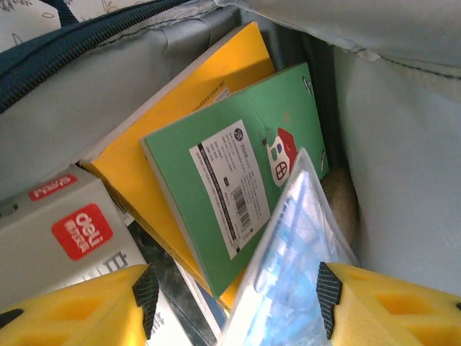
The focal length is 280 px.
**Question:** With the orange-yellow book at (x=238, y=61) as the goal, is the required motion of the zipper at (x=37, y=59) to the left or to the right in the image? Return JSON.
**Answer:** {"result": "right"}

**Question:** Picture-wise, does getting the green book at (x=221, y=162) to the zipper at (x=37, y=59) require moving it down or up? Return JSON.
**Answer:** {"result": "up"}

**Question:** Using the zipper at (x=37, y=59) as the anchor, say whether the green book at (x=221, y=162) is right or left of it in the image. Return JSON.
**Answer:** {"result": "right"}

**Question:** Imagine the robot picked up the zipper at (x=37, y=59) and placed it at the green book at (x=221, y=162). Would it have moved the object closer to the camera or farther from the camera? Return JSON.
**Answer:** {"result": "farther"}

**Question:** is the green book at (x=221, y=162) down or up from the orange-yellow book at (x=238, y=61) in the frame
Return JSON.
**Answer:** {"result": "down"}

